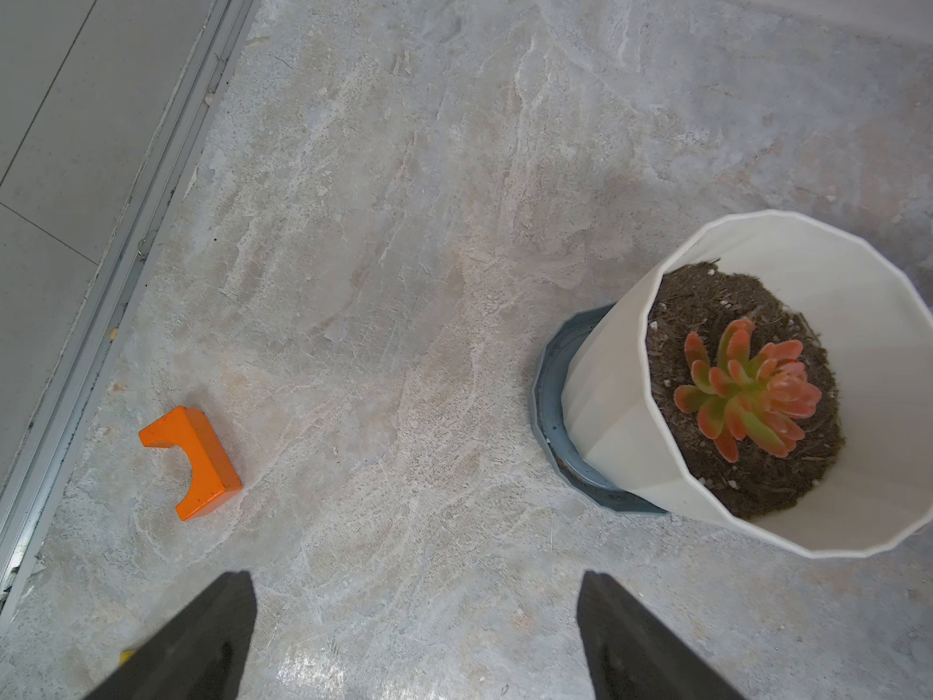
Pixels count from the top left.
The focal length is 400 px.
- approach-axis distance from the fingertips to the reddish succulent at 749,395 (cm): 10.0
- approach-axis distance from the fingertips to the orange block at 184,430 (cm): 14.3
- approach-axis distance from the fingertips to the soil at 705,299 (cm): 14.5
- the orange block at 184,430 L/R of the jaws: left
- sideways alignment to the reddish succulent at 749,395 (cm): 15.8 to the right
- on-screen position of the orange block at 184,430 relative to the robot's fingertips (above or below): above
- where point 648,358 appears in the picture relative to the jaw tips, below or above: above
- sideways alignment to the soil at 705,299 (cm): 15.7 to the right
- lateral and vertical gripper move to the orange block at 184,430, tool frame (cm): 14.6 to the left, 6.2 down
